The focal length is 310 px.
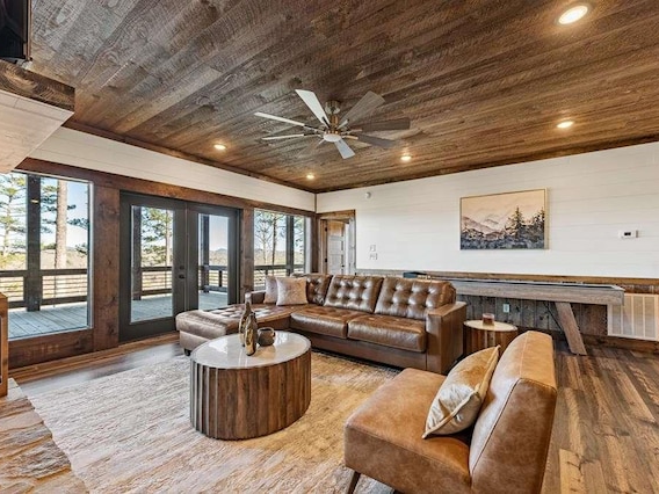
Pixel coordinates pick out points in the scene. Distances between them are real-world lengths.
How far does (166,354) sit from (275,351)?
2152 millimetres

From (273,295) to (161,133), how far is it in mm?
2601

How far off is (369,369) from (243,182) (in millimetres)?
3961

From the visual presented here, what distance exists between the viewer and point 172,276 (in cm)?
481

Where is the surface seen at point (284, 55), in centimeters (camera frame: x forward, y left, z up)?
(239, 33, 146)

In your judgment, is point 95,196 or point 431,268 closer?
point 95,196

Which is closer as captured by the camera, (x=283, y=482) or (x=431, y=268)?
(x=283, y=482)

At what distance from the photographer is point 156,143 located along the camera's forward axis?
4.49 m

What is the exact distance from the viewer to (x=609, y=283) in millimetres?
4130

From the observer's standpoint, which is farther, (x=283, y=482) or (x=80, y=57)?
(x=80, y=57)

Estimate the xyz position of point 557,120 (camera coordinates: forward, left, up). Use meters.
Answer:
(3.48, -2.59, 1.44)

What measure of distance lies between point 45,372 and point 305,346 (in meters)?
2.84

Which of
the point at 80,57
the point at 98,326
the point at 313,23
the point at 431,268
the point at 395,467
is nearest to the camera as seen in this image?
the point at 395,467

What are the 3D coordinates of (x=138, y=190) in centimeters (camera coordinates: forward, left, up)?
(437, 259, 77)

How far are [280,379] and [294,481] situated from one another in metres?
0.62

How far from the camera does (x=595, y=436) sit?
2106 mm

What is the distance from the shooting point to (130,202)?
14.4 feet

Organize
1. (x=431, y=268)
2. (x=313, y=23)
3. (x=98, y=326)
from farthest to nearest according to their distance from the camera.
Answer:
1. (x=431, y=268)
2. (x=98, y=326)
3. (x=313, y=23)

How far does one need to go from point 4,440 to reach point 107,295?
3.25 meters

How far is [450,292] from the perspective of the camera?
3701 millimetres

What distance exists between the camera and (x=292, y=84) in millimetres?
2794

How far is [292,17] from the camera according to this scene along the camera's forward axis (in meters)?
2.02

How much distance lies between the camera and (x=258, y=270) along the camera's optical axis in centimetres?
627
